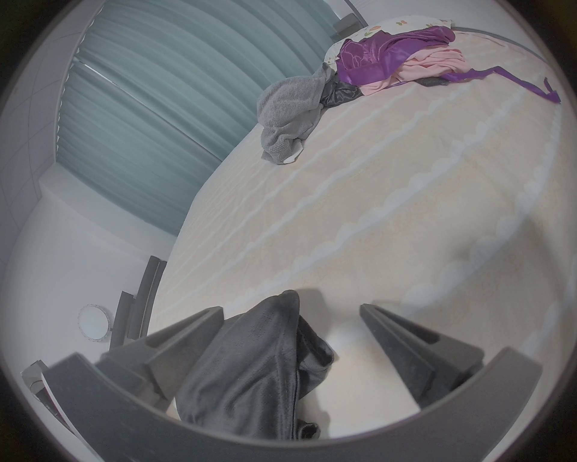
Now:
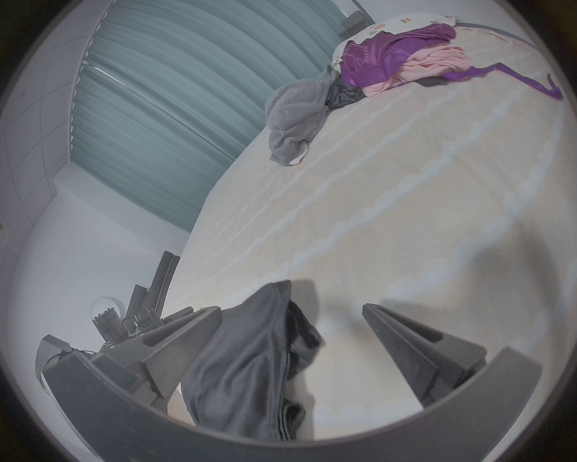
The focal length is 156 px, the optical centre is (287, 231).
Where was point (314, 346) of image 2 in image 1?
[327, 363]
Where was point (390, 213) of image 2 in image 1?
[402, 213]
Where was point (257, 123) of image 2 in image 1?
[245, 123]
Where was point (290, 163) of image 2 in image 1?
[284, 162]
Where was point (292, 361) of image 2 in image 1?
[302, 379]
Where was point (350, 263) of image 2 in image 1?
[362, 268]
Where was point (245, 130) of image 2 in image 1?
[233, 130]
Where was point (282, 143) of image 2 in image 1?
[276, 140]
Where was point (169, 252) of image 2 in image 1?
[155, 257]
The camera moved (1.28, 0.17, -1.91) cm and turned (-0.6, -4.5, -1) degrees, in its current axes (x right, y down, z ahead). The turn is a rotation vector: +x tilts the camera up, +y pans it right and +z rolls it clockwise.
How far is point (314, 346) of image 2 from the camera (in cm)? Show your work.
Same point in image 1: (327, 363)
Lens distortion: too large to triangulate
Depth ≈ 11.4 cm
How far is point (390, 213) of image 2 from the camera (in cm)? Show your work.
Same point in image 1: (402, 213)
Lens distortion: too large to triangulate
Depth ≈ 12.3 cm
